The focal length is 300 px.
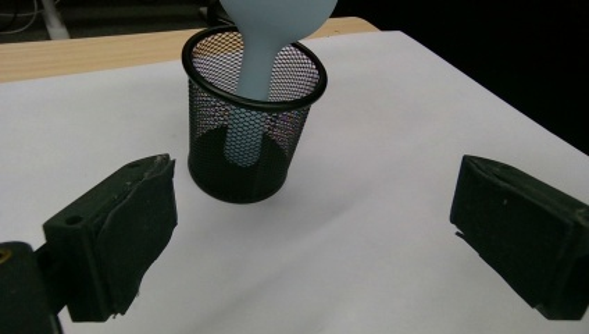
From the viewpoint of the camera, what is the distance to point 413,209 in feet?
0.90

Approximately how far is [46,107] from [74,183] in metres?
0.09

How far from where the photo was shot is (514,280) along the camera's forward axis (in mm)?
74

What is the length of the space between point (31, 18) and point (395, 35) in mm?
1610

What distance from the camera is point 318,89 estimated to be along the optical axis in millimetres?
186

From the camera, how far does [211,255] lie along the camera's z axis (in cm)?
20.1

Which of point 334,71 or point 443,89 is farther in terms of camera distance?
point 443,89

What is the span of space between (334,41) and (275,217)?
33.1cm

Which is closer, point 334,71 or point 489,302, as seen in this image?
point 489,302

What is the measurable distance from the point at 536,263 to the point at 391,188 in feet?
0.72

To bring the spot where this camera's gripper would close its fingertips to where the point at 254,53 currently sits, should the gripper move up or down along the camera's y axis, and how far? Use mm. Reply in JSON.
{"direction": "up", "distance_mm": 70}

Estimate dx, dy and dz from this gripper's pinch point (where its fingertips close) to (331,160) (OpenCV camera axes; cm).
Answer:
(2.5, -0.8, 17.8)

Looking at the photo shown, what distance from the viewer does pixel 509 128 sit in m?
0.42

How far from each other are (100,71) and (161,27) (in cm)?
147.2

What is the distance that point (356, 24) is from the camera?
0.57 meters

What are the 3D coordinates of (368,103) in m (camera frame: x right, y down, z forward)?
(0.091, -0.078, 0.371)

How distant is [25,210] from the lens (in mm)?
190

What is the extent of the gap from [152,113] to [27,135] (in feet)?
0.29

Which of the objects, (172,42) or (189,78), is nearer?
(189,78)

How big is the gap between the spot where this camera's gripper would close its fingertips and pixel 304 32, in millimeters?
96

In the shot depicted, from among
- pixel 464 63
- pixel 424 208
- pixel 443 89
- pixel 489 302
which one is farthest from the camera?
pixel 464 63

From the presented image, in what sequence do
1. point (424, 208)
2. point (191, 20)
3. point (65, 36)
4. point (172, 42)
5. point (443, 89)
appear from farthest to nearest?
point (191, 20)
point (65, 36)
point (443, 89)
point (172, 42)
point (424, 208)

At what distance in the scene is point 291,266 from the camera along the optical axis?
0.690 ft

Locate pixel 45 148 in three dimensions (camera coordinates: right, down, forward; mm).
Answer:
(-186, -14, 223)

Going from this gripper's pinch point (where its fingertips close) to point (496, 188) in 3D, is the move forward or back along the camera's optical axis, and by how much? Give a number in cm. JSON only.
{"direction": "back", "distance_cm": 3.4}

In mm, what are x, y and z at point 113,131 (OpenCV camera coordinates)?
(-150, -29, 248)

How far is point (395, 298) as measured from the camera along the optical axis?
214mm
